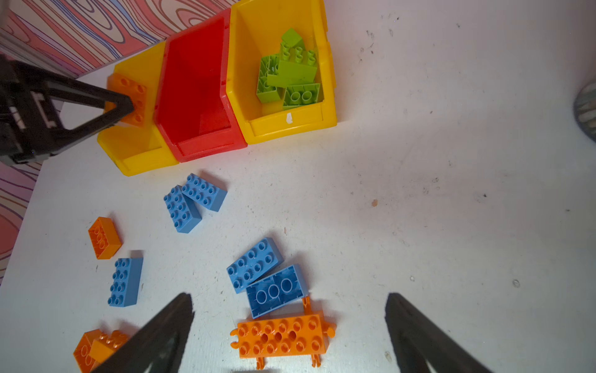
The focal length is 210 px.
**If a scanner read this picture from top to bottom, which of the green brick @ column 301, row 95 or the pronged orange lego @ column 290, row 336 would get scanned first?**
the green brick

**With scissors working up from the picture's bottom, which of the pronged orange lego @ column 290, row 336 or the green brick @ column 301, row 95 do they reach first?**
the pronged orange lego

